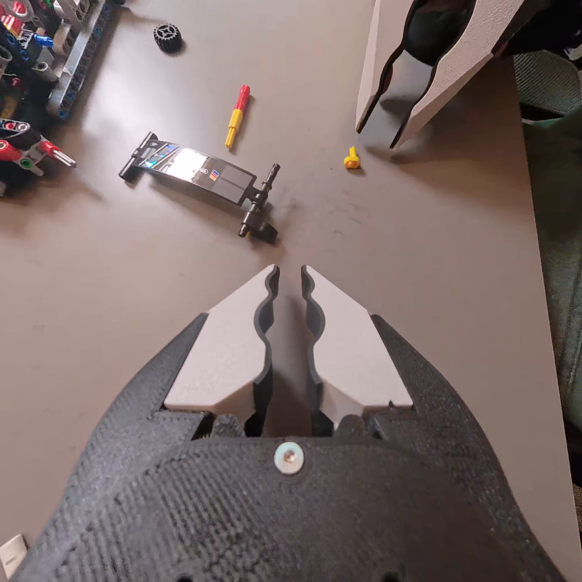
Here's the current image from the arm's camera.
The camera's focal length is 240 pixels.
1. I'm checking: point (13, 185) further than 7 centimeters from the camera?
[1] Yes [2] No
[1]
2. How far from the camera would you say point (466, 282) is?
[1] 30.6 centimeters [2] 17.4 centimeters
[2]
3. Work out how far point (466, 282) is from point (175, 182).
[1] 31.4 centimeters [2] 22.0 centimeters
[2]
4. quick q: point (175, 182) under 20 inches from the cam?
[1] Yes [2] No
[1]
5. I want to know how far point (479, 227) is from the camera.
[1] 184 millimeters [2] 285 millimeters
[1]
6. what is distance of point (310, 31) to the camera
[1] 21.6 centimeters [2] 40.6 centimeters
[1]
